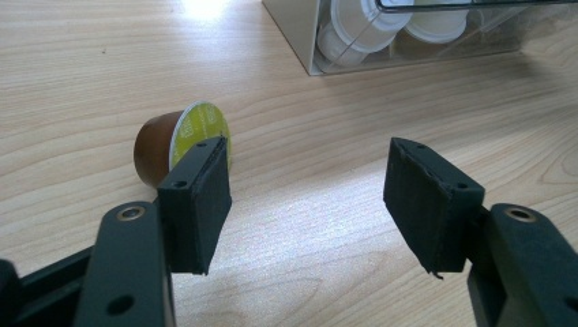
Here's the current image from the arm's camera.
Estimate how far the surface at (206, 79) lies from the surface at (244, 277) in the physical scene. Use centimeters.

14.5 cm

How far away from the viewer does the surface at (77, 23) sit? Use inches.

9.3 in

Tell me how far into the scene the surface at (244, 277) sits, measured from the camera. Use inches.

5.6 in

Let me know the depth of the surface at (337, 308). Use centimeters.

13.9 cm

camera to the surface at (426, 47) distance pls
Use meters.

0.243 m

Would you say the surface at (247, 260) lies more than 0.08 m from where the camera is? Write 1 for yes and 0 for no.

1

